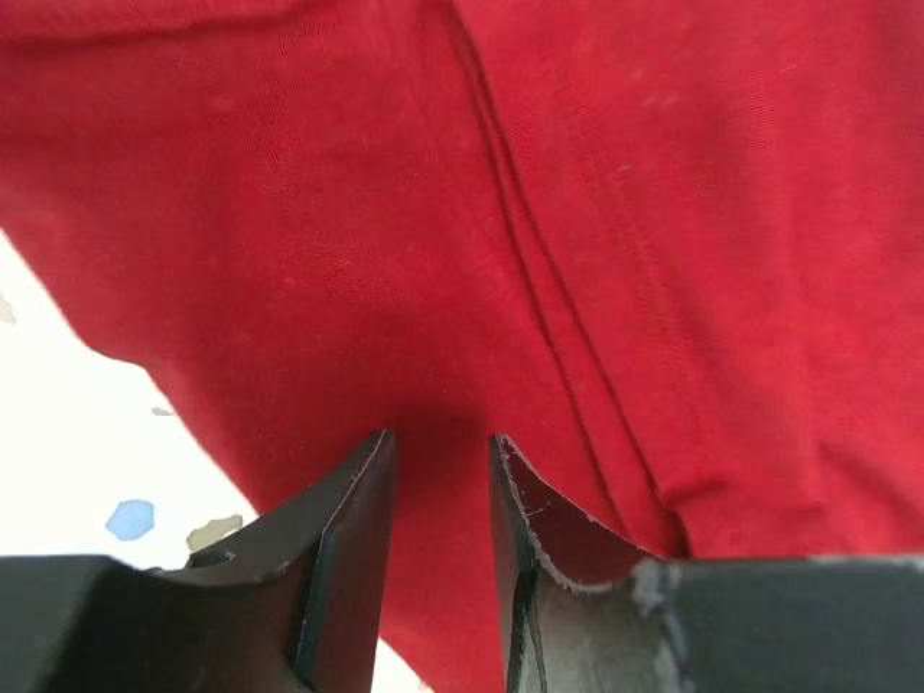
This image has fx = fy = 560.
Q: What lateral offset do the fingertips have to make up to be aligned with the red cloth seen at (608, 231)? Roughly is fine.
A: 4cm to the right
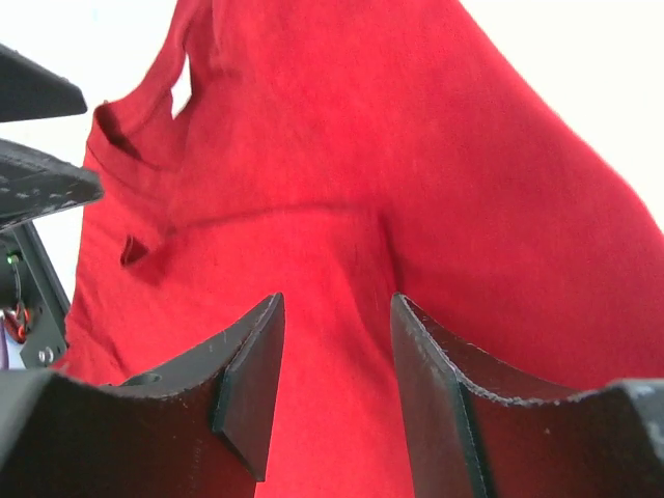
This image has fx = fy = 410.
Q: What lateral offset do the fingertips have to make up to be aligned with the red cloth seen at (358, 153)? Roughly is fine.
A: 1cm to the right
